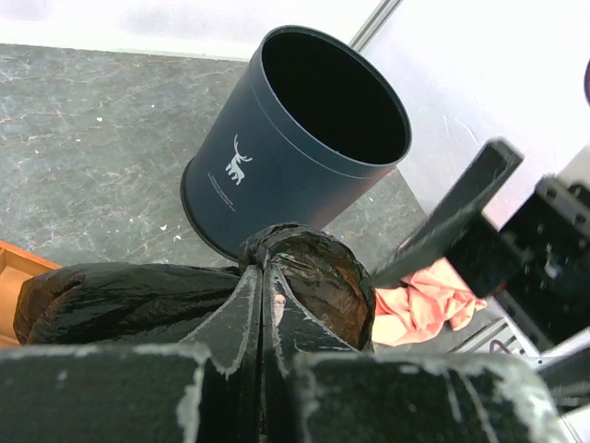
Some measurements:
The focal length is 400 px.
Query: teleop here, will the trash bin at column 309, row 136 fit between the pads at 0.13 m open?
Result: No.
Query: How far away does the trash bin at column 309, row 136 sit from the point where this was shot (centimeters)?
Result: 40.7 cm.
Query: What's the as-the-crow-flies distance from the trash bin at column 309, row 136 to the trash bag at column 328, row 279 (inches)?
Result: 10.1 in.
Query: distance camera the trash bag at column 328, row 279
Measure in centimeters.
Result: 17.6 cm.
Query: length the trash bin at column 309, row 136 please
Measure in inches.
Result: 13.4 in.
